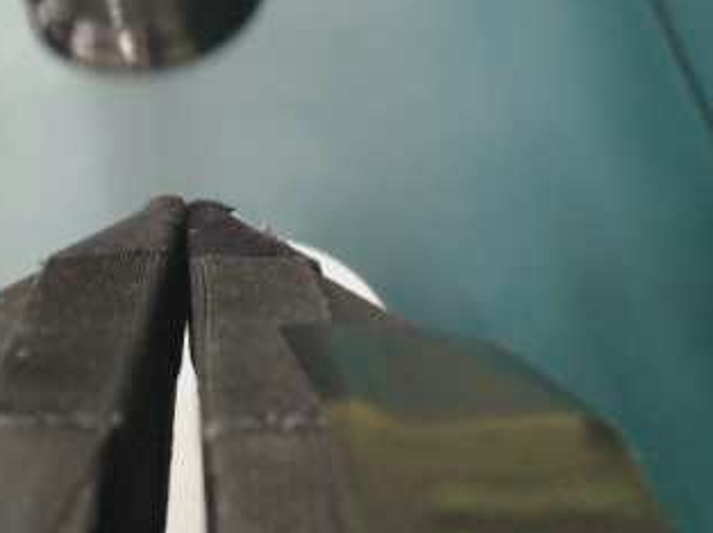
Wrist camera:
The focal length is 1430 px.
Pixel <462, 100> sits 17.7 inches from the camera.
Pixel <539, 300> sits 16.0 inches from the camera.
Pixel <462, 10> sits 18.6 inches from the camera.
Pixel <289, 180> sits 17.2 inches from the camera.
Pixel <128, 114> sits 18.1 inches from the camera.
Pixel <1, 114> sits 18.3 inches from the camera.
